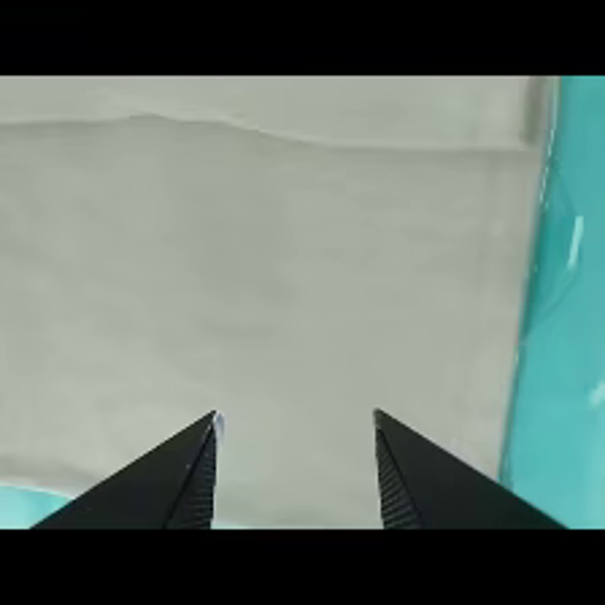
Operator: Please estimate how far the surface at [479, 168] lies from the surface at [201, 306].
[a] 9 centimeters
[b] 4 centimeters
[c] 15 centimeters
[d] 6 centimeters
Robot: c
Operator: Find the distance between the surface at [460, 171] and the surface at [598, 444].
[a] 15 centimeters
[b] 26 centimeters
Robot: a
Operator: Give me the range from the camera to the surface at [598, 444].
[a] 30 centimeters
[b] 15 centimeters
[c] 58 centimeters
Robot: a
Operator: hey which is further back, the surface at [228, 338] or the surface at [460, 171]
[a] the surface at [228, 338]
[b] the surface at [460, 171]
Robot: a
